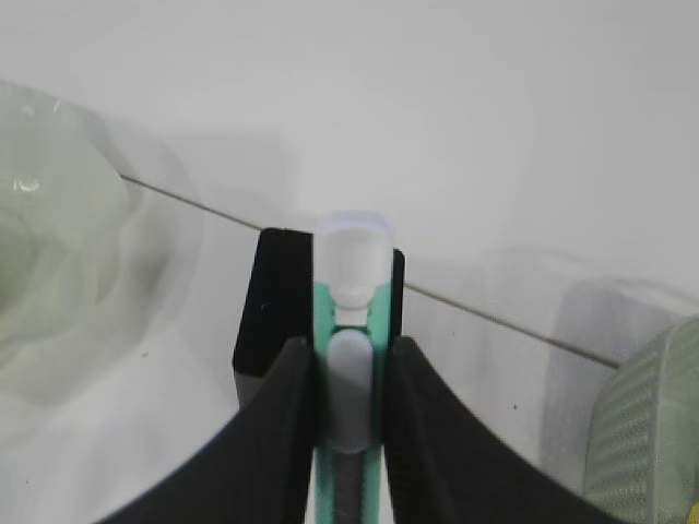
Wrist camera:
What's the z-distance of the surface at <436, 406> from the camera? Its depth is about 8.7 centimetres.
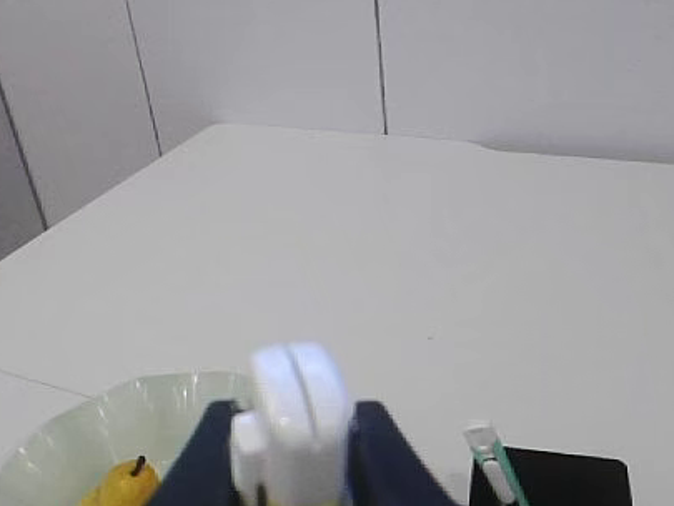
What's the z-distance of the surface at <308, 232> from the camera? Its depth is about 90.5 centimetres.
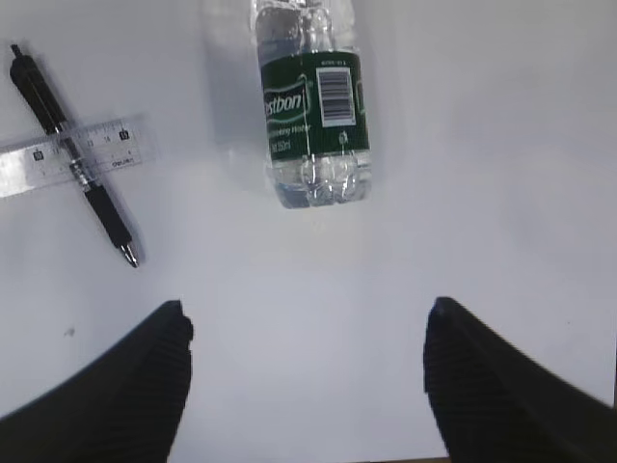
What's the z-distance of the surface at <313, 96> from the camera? Its depth is about 25.6 centimetres.
